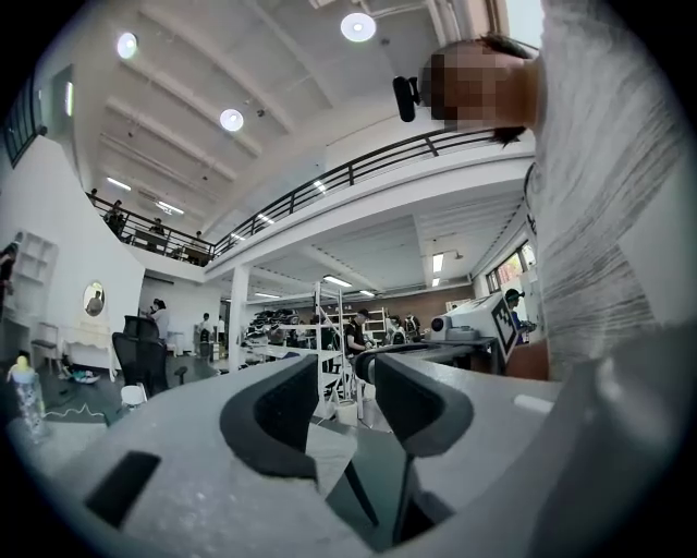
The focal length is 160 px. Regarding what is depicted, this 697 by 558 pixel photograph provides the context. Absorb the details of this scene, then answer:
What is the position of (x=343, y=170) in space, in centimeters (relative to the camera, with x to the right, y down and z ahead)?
(-9.6, -177.0, 251.9)

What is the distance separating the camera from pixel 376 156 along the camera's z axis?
229.2 centimetres

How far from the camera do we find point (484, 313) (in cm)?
14.5

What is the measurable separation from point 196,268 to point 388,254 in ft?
17.13

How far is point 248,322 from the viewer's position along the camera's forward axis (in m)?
3.02

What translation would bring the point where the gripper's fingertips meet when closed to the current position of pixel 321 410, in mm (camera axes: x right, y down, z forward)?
(-348, 1628, 1583)

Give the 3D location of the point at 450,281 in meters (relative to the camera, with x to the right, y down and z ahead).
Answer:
(3.733, 0.251, 5.537)

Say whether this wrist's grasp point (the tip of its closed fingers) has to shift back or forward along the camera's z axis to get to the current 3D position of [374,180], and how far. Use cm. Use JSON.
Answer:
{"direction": "forward", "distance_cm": 172.8}

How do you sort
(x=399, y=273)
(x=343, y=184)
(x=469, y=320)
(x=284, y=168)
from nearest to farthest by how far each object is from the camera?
(x=469, y=320) < (x=343, y=184) < (x=284, y=168) < (x=399, y=273)

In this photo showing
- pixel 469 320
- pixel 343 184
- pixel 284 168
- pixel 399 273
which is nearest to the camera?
pixel 469 320

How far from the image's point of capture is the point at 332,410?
5.791 ft

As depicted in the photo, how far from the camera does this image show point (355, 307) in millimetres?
6465

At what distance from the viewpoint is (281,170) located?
342.0 cm

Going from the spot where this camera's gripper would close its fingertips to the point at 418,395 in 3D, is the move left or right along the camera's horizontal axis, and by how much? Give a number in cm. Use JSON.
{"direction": "right", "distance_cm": 2.6}

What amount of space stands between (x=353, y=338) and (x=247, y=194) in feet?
14.80

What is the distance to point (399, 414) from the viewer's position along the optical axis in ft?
0.26

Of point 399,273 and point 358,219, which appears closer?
point 358,219

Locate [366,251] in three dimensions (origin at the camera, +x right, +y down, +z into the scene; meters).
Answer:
(0.357, -0.495, 3.383)

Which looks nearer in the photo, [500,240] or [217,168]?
[500,240]

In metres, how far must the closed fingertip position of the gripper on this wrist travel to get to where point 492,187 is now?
2.21

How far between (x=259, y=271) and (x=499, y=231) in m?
5.45

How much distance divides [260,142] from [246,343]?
5102mm

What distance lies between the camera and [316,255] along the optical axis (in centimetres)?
319.3

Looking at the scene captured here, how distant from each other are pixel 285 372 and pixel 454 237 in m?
3.53

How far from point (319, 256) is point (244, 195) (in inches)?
118.49

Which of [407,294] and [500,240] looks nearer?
[500,240]

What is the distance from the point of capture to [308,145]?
10.240ft
